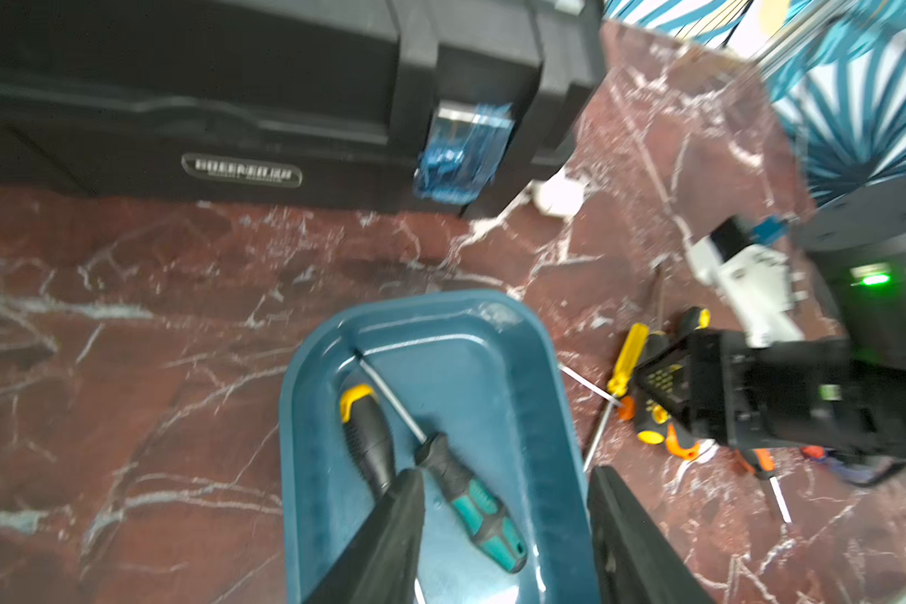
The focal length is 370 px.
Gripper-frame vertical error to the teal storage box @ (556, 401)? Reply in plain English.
Go 97 mm down.

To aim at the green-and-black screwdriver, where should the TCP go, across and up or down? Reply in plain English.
It needs 19 mm left and 143 mm down.

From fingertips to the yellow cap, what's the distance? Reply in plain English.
Roughly 171 mm.

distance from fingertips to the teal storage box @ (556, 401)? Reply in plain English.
I estimate 160 mm.

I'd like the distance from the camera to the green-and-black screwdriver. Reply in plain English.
The green-and-black screwdriver sits about 235 mm away.

